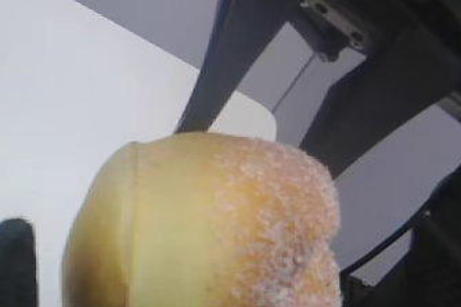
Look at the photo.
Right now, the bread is 1.5 cm from the gripper tips.
